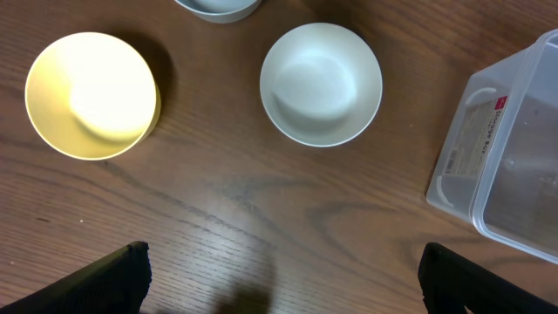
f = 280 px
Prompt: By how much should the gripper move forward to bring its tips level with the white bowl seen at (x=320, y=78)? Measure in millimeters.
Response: 253 millimeters.

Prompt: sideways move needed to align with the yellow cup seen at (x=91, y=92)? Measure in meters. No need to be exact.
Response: 0.20 meters left.

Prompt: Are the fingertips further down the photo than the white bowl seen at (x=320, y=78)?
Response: Yes.

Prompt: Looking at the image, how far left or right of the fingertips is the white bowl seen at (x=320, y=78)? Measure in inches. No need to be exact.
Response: 2 inches right.

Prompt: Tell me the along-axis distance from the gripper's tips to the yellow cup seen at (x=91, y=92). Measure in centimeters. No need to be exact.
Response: 23 centimeters.

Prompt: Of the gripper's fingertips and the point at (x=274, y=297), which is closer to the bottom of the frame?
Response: The point at (x=274, y=297).

